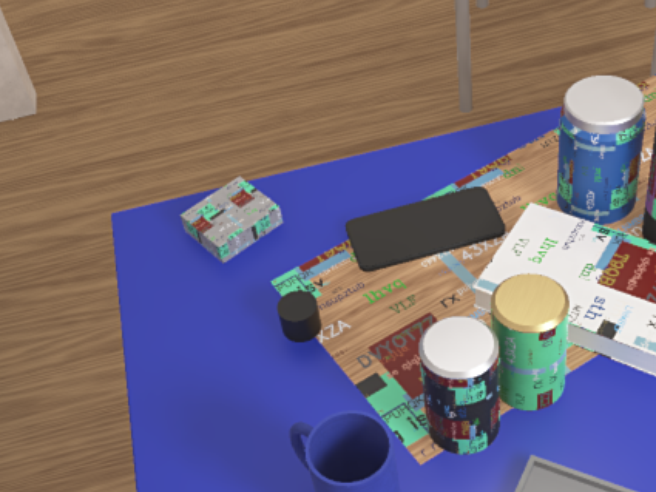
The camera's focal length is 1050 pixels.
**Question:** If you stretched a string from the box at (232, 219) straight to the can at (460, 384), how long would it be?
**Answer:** 386 mm

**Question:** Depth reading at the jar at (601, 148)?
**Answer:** 1016 mm

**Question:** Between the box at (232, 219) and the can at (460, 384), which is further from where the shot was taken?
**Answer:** the box

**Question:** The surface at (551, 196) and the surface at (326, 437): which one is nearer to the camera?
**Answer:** the surface at (326, 437)

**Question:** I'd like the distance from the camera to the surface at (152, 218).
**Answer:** 1195 mm

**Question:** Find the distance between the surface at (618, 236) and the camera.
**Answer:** 1044 mm

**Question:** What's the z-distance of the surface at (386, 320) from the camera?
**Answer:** 1047 mm

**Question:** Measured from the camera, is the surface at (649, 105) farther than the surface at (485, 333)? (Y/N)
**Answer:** Y

